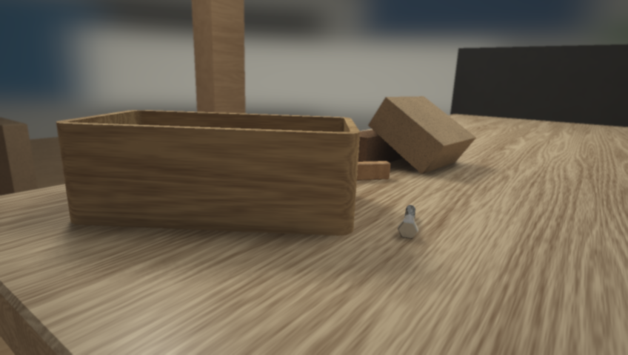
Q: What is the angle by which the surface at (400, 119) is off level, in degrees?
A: Approx. 90°.
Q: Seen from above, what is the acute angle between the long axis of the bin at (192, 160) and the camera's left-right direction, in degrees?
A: Approx. 2°.
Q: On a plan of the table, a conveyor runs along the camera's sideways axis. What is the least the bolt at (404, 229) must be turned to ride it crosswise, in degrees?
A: Approx. 16°.
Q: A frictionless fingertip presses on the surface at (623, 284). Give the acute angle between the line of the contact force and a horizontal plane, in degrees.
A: Approx. 90°.
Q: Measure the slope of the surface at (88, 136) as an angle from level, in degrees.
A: Approx. 90°.
